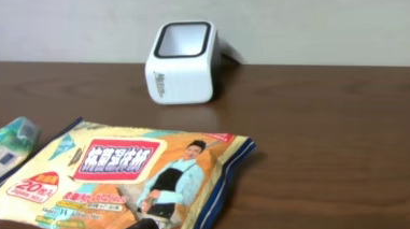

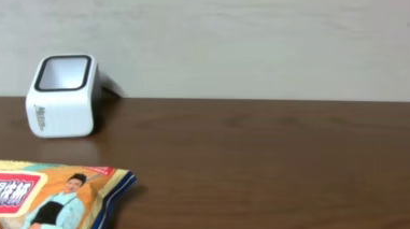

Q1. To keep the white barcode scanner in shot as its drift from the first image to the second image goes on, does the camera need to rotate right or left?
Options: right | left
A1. left

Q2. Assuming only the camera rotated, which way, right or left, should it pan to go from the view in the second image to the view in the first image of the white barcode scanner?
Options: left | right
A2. left

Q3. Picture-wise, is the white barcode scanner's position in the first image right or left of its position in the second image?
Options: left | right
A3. right

